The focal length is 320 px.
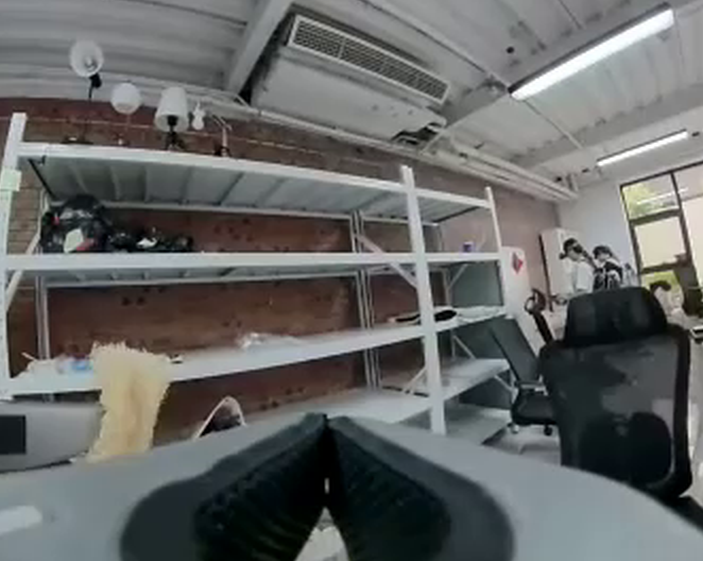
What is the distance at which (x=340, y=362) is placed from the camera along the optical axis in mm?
2280

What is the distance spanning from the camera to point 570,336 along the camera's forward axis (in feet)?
3.36

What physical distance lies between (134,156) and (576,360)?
69.63 inches

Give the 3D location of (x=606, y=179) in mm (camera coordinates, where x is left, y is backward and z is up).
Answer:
(-4279, -4464, 1585)

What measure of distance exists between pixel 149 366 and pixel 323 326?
2.10 metres

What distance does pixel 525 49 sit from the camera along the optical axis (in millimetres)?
2002

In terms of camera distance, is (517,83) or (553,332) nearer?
(517,83)

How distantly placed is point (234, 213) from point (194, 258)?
82.9cm

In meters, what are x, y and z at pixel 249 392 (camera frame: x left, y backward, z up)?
(0.620, -1.875, -0.699)

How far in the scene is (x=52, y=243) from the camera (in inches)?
36.45

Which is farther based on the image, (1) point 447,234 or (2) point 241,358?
(1) point 447,234

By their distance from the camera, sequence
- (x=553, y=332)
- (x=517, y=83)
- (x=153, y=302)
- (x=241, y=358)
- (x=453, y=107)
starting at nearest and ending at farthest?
(x=241, y=358) < (x=153, y=302) < (x=517, y=83) < (x=553, y=332) < (x=453, y=107)

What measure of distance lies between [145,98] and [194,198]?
2.556 feet

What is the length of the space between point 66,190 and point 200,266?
86.9 cm

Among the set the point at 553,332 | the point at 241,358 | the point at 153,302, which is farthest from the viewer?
the point at 553,332

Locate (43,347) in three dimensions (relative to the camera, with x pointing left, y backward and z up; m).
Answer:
(1.523, -1.187, -0.370)

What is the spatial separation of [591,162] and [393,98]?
12.829 ft

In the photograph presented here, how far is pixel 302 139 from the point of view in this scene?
2304 millimetres

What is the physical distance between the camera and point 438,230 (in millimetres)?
2966

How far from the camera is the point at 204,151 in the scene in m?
1.85

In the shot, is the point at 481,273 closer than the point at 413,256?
No

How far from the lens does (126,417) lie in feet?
0.45

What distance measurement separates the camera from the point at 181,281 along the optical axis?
1693mm
